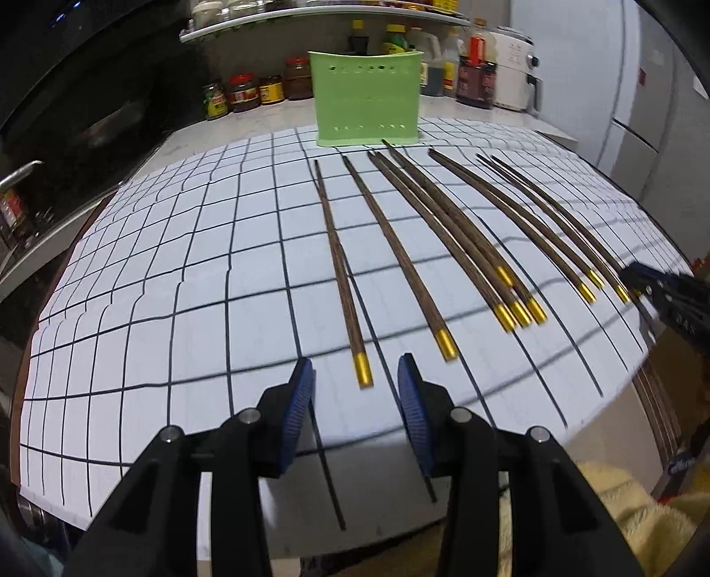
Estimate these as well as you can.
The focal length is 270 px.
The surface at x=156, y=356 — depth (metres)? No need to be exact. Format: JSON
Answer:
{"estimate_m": 0.13}
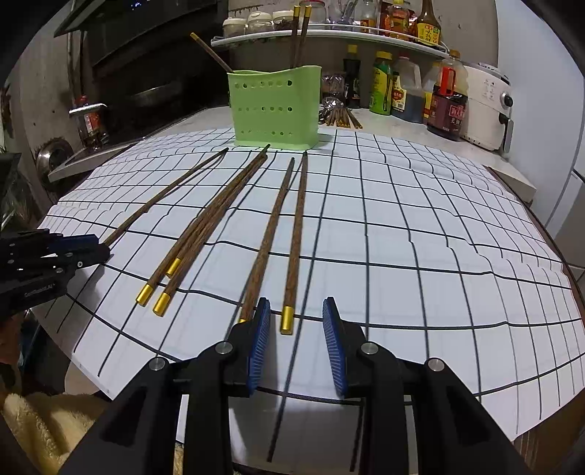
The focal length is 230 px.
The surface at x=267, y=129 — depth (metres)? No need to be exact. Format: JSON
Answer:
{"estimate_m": 0.32}
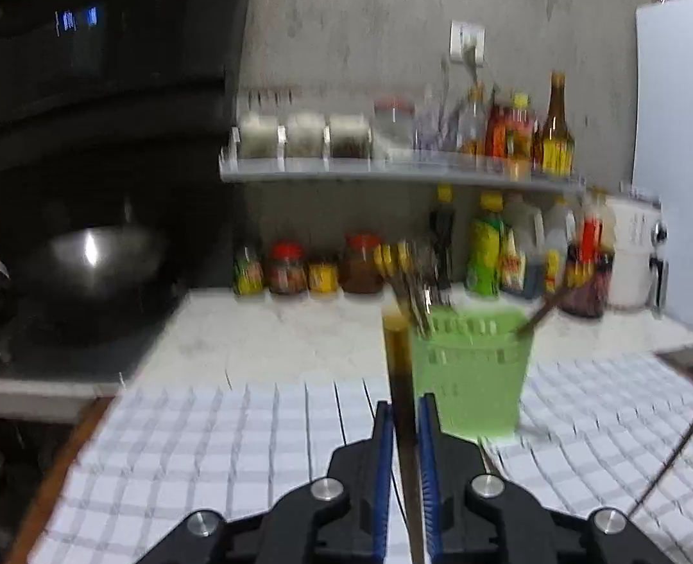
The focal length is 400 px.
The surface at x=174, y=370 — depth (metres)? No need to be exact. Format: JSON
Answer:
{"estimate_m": 0.56}
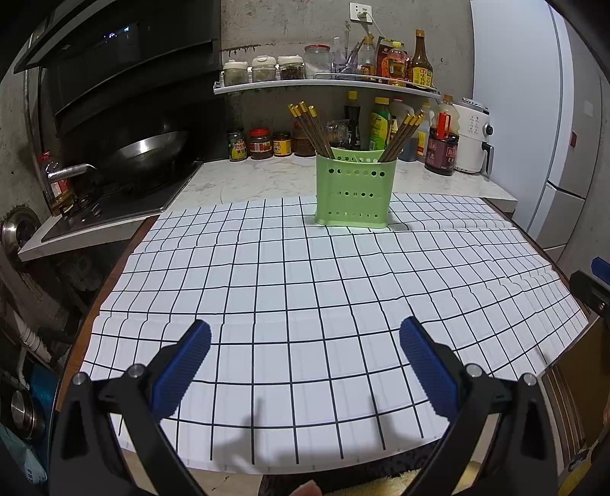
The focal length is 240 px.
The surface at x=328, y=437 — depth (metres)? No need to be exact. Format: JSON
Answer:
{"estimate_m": 0.17}
